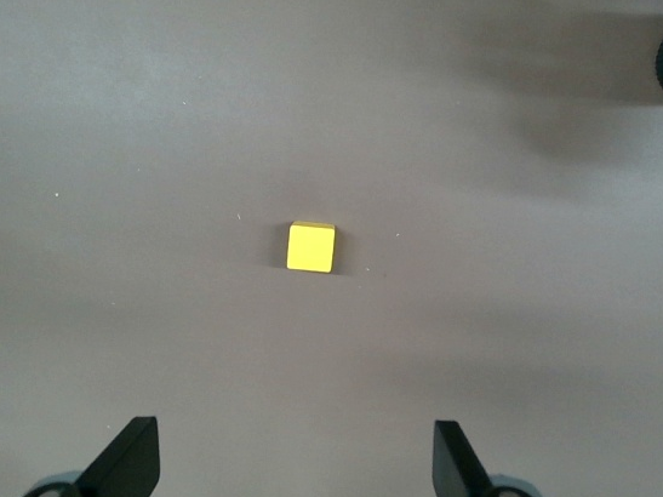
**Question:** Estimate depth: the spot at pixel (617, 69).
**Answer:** approx. 21.1 inches

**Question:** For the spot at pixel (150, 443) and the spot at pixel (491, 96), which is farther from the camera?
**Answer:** the spot at pixel (491, 96)

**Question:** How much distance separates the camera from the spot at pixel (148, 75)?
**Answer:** approx. 21.3 inches

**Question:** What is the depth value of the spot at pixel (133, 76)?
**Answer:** approx. 21.3 inches

